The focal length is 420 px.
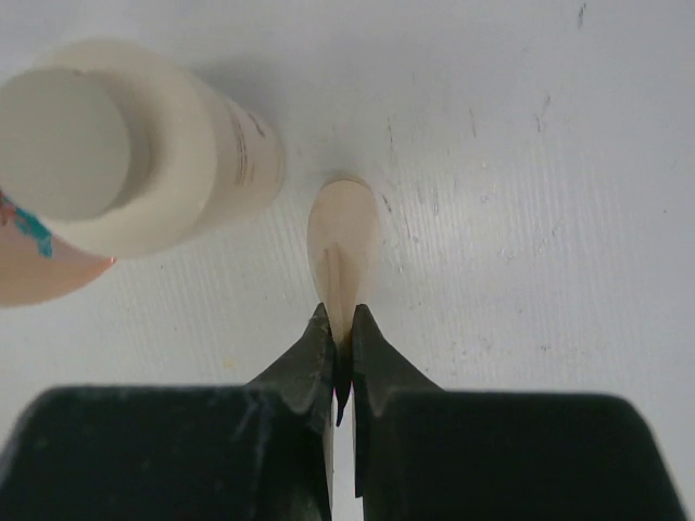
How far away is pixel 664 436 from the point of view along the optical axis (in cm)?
28.4

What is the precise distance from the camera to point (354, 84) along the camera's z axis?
0.805 feet

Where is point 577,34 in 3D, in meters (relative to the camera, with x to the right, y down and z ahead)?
(0.129, -0.130, 0.237)

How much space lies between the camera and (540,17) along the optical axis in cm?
23.6

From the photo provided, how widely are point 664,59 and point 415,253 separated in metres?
0.18

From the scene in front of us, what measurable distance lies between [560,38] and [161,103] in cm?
22.4

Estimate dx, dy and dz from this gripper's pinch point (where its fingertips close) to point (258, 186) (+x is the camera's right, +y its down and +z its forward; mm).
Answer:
(-40, -53, 45)

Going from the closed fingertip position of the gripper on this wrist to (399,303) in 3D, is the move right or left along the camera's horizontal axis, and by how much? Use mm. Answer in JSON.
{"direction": "right", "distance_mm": 33}

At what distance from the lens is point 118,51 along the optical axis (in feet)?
0.42

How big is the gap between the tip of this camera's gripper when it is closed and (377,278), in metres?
0.12

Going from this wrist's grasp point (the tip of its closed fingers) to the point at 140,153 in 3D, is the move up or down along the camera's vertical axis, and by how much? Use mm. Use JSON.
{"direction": "up", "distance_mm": 48}

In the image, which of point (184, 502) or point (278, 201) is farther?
point (278, 201)

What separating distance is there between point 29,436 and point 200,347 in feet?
0.86

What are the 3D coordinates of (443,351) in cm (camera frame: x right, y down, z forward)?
(6.2, 5.7, 27.6)

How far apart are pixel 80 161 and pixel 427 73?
0.641 ft

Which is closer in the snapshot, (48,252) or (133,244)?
(133,244)

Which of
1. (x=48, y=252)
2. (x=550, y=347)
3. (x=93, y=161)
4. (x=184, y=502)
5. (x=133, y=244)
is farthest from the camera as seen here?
(x=550, y=347)

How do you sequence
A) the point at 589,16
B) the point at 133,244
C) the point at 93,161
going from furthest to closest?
the point at 589,16, the point at 133,244, the point at 93,161

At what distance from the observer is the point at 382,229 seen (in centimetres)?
26.1

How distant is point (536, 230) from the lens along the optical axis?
259mm

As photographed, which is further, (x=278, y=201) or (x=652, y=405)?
(x=652, y=405)

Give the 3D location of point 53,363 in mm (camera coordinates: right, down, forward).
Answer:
(-201, 68, 285)

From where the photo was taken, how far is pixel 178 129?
4.96 inches

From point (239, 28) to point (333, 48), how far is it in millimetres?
55

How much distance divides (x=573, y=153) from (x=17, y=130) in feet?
0.86

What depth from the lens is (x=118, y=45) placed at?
12.9 cm

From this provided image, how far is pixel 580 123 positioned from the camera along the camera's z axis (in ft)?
0.81
